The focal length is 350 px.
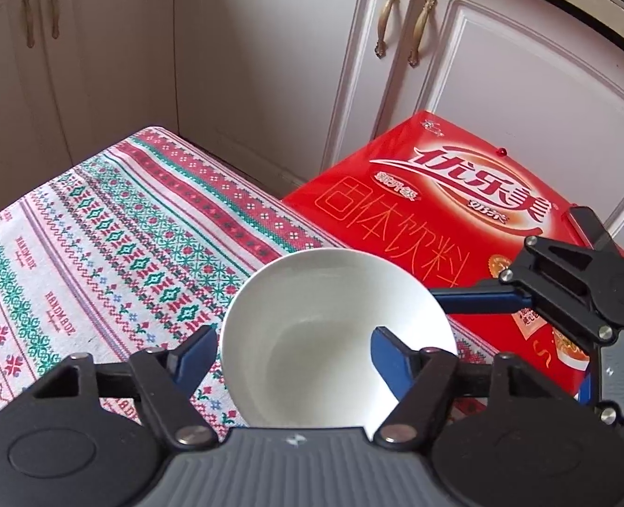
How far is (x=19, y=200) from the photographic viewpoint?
0.754 ft

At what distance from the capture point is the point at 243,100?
2.644 ft

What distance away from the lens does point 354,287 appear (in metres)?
0.187

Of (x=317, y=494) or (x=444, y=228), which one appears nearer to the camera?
(x=317, y=494)

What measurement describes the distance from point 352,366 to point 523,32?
0.548 metres

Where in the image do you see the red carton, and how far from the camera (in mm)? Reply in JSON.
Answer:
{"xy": [449, 216], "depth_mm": 319}

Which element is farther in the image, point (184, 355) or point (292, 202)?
point (292, 202)

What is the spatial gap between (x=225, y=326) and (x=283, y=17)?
2.235ft

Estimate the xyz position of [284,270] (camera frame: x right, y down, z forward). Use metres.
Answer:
(-0.014, 0.009, 0.175)

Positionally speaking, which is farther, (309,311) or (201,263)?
(201,263)

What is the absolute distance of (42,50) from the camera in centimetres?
49.0

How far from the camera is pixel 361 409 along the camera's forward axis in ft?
0.517

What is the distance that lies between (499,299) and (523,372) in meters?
0.084

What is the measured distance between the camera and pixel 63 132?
0.672 m

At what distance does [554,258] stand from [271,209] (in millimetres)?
203

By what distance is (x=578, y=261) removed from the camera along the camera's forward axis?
0.471 ft

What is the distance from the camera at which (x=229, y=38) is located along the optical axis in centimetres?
70.1

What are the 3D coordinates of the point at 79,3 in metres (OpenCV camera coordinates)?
(-0.510, -0.560, 0.490)

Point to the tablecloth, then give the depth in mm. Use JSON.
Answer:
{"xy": [89, 254], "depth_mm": 213}
